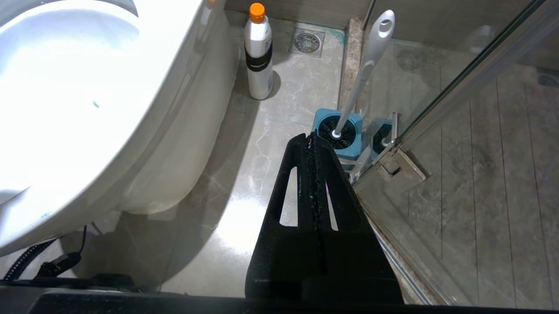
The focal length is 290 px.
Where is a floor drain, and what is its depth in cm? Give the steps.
Position in the image: (307, 38)
Opposite edges: (291, 39), (322, 45)
Apparent span = √((322 - 291)² + (45 - 39)²) = 32 px
Actual span ≈ 9.9 cm
Distance from the camera = focal length × actual span / apparent span = 290 × 9.9 / 32 = 89.7 cm
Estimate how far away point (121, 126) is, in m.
0.322
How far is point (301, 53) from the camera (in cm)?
88.9
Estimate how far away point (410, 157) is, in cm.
38.9
